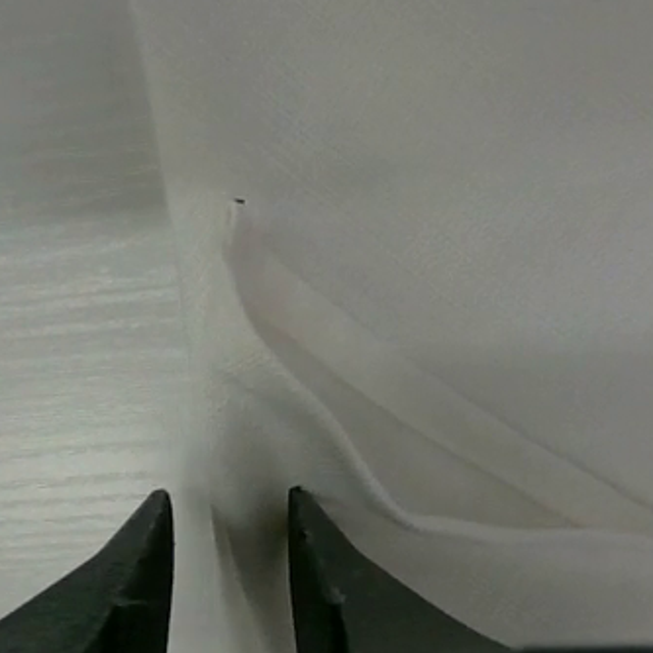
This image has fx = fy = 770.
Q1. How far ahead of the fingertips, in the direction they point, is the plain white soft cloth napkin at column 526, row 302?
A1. Roughly 3.0 centimetres

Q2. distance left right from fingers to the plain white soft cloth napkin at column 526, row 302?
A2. Right 5.8 centimetres

